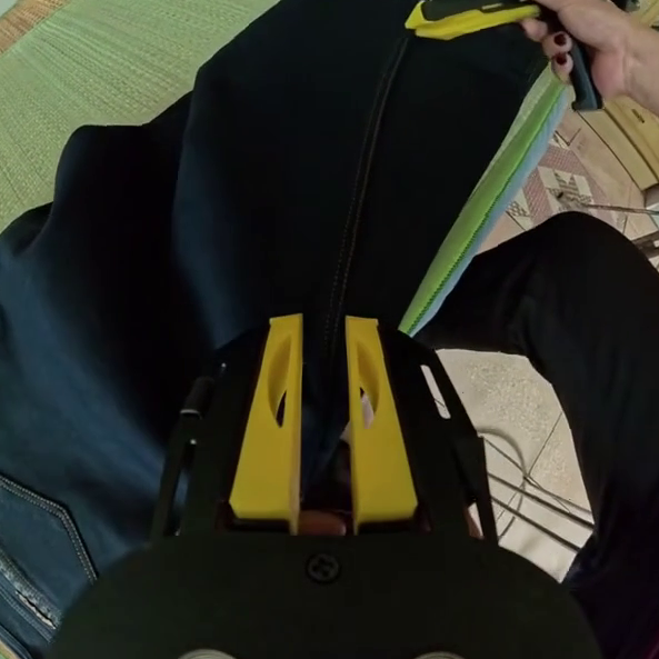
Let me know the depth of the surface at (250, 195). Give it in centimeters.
22.9
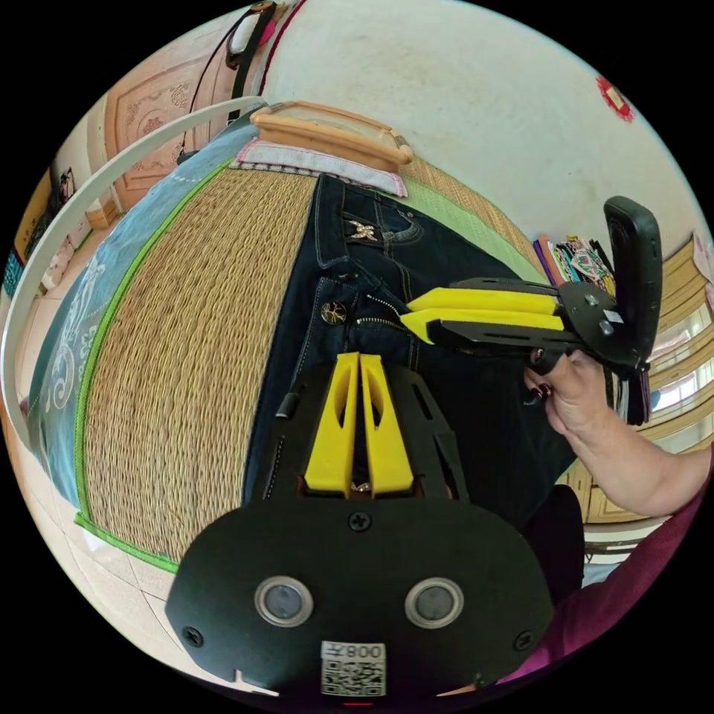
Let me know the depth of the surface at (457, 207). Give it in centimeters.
53.7
